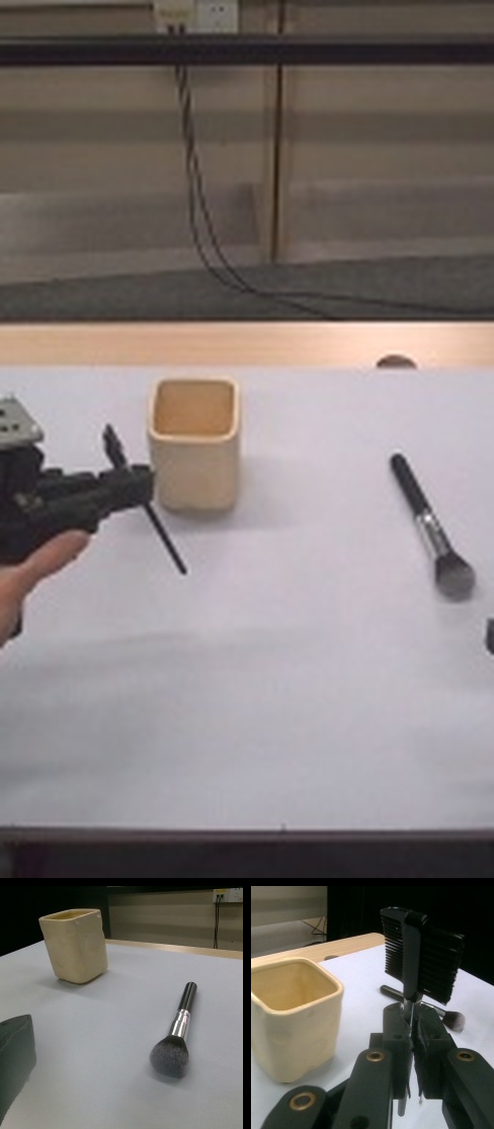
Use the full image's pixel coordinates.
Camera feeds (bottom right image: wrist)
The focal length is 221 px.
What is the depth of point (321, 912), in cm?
175.3
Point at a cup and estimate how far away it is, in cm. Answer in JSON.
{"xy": [291, 1016], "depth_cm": 17.9}
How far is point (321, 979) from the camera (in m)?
0.24
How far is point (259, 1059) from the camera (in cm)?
23.2
